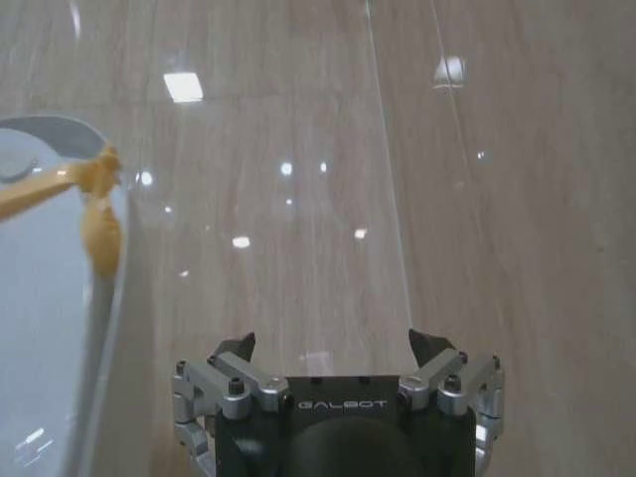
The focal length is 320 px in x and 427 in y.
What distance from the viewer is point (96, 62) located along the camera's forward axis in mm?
710

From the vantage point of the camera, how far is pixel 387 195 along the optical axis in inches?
24.79

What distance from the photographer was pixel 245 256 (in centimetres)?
59.4

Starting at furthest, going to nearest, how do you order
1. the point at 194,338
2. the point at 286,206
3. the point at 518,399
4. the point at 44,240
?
the point at 286,206 → the point at 194,338 → the point at 518,399 → the point at 44,240

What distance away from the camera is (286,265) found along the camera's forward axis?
23.16 inches

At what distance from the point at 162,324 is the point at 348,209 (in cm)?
36.9

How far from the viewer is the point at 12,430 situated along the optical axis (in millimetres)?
189

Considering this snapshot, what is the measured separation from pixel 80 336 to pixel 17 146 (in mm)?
181

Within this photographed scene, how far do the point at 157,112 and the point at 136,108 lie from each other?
1.83 inches

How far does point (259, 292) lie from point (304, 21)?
0.496 meters

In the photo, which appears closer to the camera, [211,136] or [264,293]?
[264,293]

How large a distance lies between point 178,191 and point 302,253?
0.875 ft

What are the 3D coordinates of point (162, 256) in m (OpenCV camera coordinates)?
(-0.292, 0.019, 0.592)

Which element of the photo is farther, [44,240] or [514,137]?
[514,137]

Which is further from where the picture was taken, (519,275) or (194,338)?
(194,338)

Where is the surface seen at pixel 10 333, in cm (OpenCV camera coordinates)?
(-21.1, 4.6, 21.7)

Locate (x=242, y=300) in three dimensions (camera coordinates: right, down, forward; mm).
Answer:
(-137, 76, 568)

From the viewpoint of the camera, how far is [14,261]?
240mm

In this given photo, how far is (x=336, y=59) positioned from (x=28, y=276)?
0.644m

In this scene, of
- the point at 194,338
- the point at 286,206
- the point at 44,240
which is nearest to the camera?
the point at 44,240

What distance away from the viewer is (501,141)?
1.048 ft

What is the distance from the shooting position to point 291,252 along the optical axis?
0.596 m

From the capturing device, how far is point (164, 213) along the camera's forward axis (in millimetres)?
619
